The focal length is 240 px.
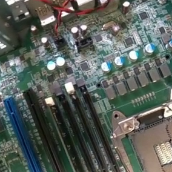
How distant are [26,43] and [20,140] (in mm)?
94

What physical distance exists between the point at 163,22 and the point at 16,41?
5.40 inches

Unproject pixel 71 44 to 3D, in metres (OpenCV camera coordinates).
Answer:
(-0.014, -0.039, 0.230)

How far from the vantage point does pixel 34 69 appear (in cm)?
22.9

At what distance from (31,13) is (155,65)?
0.122 meters

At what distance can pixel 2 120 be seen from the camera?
226mm

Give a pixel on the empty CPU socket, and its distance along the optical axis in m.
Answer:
(169, 155), 0.218 m

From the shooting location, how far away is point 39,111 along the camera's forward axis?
217 mm

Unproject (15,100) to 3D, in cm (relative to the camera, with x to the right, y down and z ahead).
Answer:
(-6.9, 1.4, 22.7)

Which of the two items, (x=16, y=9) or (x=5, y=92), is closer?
(x=16, y=9)

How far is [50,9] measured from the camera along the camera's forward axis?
0.217 metres

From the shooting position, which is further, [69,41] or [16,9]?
[69,41]

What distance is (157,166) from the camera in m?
0.215

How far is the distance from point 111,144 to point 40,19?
130 mm

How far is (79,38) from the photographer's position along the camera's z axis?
0.230 metres

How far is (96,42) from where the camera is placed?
0.230 metres

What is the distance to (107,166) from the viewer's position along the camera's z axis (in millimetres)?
217
